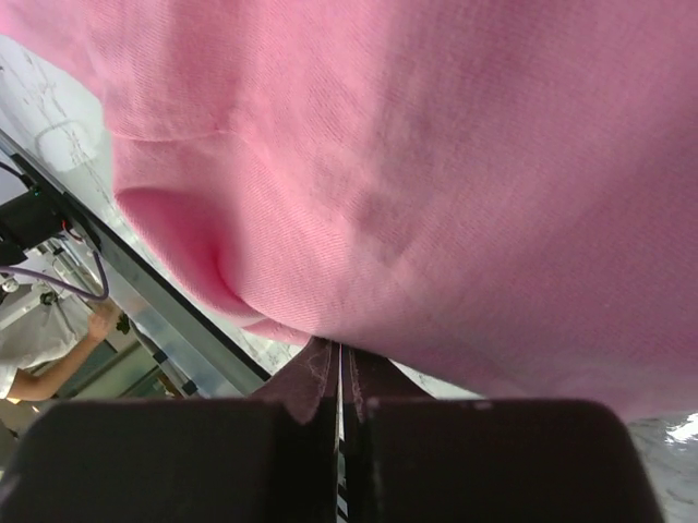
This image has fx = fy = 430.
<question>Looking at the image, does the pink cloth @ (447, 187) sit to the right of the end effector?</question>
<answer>yes</answer>
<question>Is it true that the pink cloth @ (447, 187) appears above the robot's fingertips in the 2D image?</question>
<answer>yes</answer>
